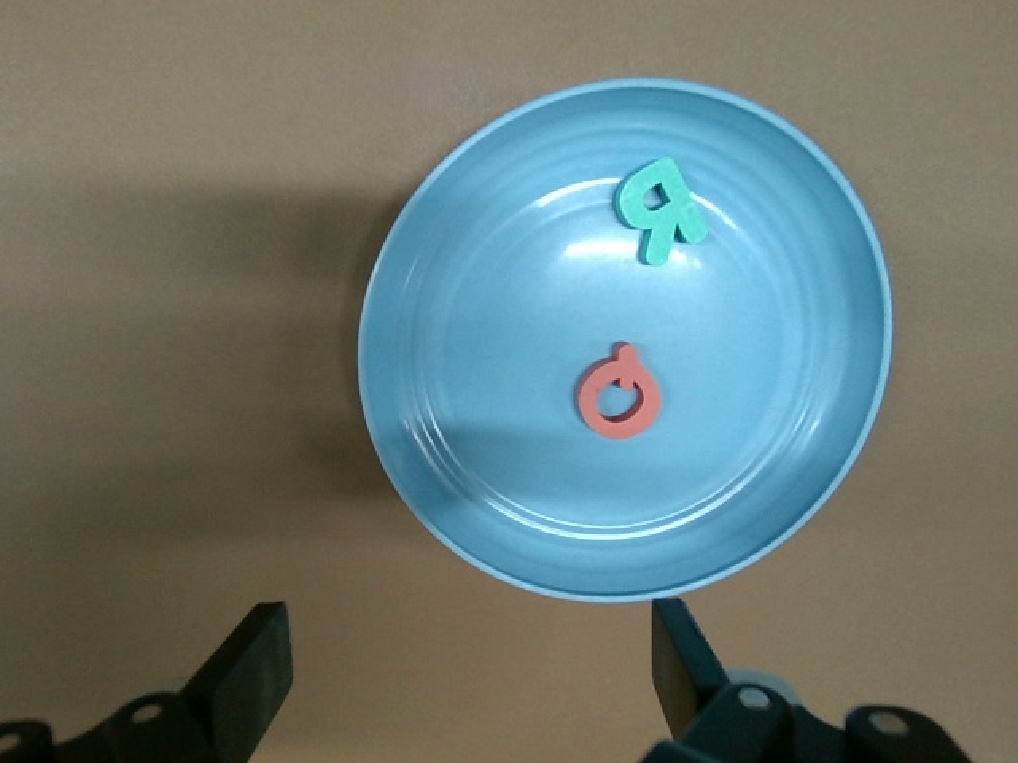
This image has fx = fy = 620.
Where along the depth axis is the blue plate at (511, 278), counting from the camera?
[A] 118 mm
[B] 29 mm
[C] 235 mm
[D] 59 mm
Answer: C
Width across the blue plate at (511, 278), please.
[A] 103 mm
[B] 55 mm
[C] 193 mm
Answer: C
